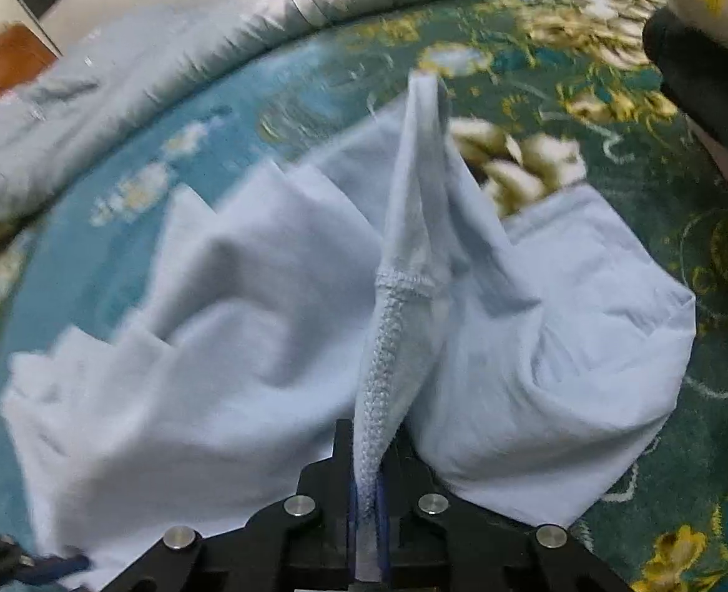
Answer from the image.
[request] How far away from the viewer does the surface at 103,222 sit? Don't use digits.
[reply] Forty centimetres.
[request] From the camera, how far is the surface at 327,34? Don't use digits.
[reply] Forty-five centimetres.
[request] Tell me how far into the scene the surface at 251,60 sits, measured from the camera. Don't use digits.
[reply] Forty-nine centimetres.
[request] How far back is the surface at 216,82 relative to the surface at 564,163, as seen by the camera? Don't use digits.
[reply] Twenty-nine centimetres.
[request] How far back from the lens is the surface at 237,349? Don't use digits.
[reply] Fifteen centimetres.
